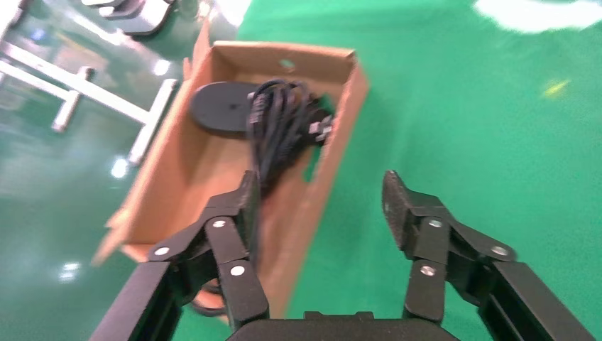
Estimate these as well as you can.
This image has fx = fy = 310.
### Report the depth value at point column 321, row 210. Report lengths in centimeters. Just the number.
28

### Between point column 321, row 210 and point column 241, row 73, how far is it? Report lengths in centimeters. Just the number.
19

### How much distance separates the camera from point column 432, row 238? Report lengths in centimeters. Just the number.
11

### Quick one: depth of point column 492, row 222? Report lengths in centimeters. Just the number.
22

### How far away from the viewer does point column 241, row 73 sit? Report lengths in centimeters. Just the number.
36

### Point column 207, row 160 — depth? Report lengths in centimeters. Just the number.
35

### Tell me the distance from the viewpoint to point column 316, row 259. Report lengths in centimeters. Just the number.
27

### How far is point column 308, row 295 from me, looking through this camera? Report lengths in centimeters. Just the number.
26

